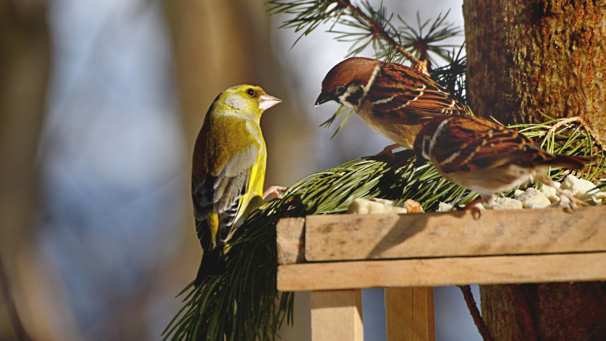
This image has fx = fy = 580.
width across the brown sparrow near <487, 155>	1.9 in.
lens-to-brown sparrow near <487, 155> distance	14.1 in.
